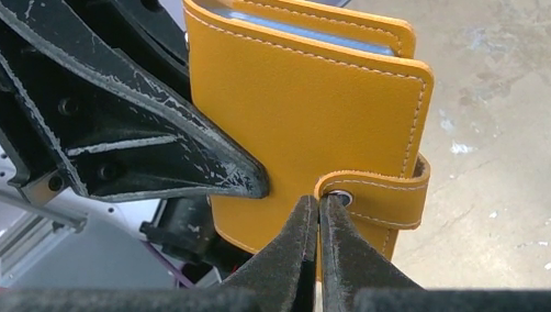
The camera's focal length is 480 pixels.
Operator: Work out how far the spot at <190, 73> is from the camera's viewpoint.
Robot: 16.1 centimeters
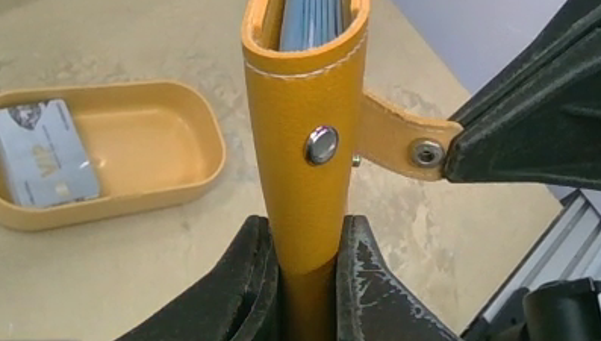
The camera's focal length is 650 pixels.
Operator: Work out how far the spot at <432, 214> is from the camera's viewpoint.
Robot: 69.5 centimeters
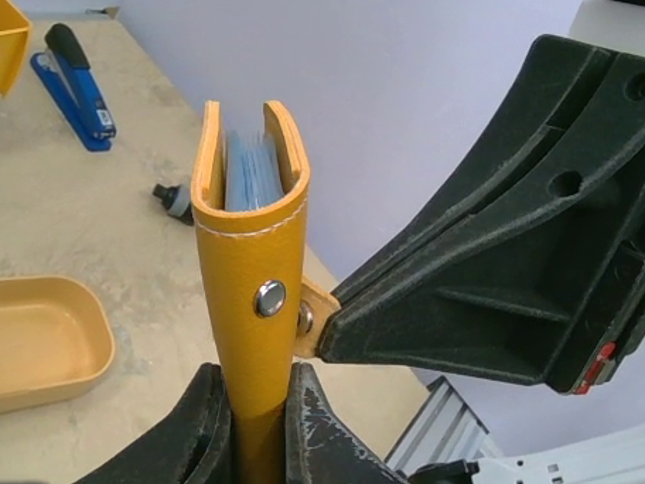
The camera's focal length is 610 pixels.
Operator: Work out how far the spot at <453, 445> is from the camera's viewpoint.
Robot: 77.6 centimeters
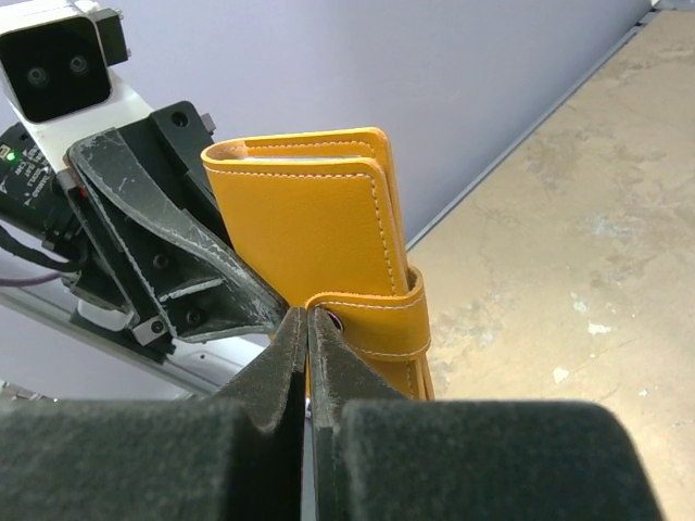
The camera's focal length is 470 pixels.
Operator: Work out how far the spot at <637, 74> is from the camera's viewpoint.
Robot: 73.7 centimeters
